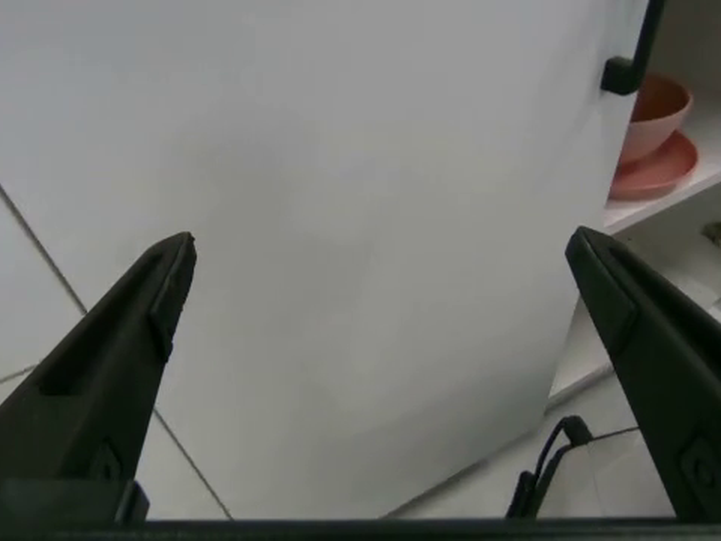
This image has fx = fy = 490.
I need to know: is the surface at [310, 268] over 400 mm from the camera? Reply YES or NO. NO.
Please report the distance between the lens and the surface at [200, 212]. 236 mm.
Guess how far the surface at [678, 139] is from the lens. 542 mm.
Of the surface at [353, 304] and the surface at [268, 217], which is a longer way from the camera? The surface at [353, 304].
How much extra distance from the camera does the surface at [469, 117] have compared with the surface at [690, 478]? 200 mm.
